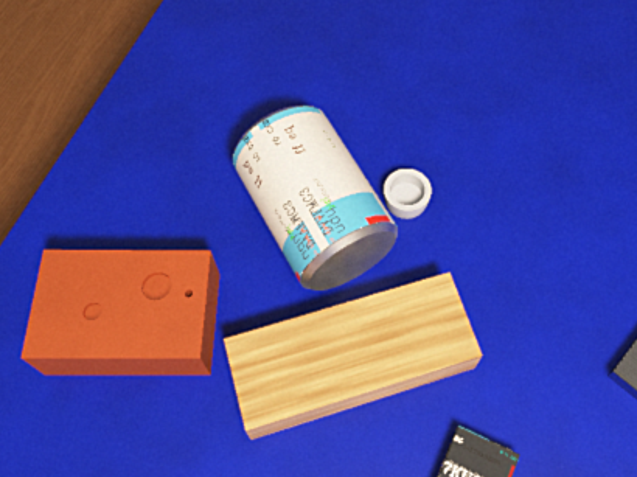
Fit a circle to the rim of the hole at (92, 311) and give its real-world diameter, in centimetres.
1.2cm

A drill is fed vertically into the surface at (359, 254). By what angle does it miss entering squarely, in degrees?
90°

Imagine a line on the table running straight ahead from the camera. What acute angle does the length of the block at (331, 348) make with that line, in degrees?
77°

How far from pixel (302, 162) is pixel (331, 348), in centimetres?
12.0cm

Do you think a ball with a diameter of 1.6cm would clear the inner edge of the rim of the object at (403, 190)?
Yes

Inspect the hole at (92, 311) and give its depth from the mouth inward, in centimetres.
0.4cm

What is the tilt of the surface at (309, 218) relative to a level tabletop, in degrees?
26°

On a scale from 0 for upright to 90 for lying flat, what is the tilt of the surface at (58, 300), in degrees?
90°

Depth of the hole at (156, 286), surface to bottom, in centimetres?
0.4cm

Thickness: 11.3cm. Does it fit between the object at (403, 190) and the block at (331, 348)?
No

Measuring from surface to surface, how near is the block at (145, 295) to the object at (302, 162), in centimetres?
4.1cm

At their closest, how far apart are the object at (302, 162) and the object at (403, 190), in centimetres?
1.7cm

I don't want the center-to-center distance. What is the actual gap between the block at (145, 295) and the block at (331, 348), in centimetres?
1.2cm

